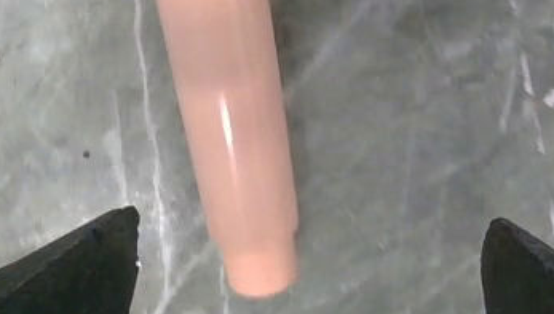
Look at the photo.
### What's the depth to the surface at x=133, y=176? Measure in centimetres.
roughly 24.6 centimeters

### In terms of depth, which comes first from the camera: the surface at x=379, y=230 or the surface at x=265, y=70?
the surface at x=265, y=70

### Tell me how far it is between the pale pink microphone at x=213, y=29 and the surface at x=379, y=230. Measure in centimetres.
roughly 10.5 centimeters

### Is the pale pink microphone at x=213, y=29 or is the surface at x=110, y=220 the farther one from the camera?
the pale pink microphone at x=213, y=29

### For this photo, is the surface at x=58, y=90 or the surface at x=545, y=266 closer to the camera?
the surface at x=545, y=266

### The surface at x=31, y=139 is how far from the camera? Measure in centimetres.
roughly 23.9 centimeters

